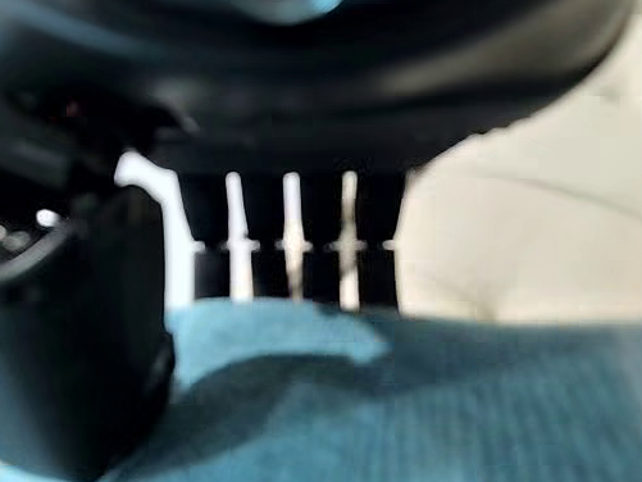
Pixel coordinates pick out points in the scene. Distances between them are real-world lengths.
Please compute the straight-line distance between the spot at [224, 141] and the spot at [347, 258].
0.068 m
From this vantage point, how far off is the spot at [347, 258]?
0.129 m
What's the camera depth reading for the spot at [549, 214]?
0.436 m
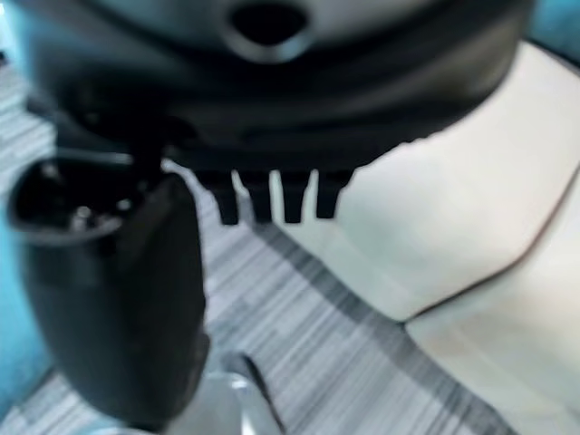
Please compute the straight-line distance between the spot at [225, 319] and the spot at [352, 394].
0.298 m
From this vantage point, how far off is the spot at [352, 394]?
0.535 m
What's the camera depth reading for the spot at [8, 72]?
1.020 m
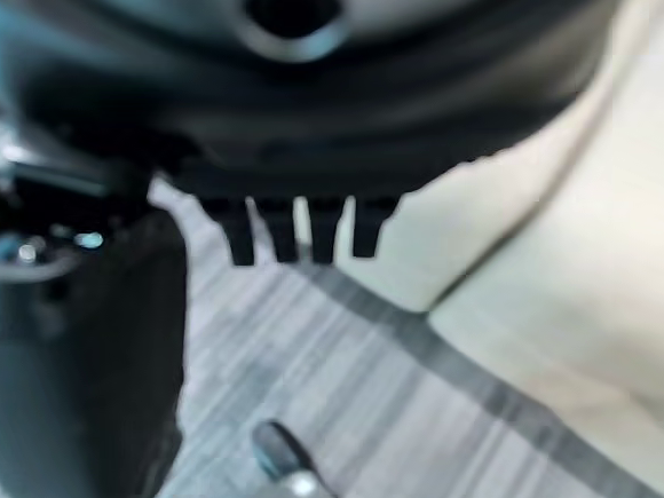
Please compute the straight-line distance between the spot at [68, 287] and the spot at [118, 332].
0.014 m
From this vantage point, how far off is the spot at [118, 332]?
0.061 m
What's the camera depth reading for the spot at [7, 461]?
0.066 m
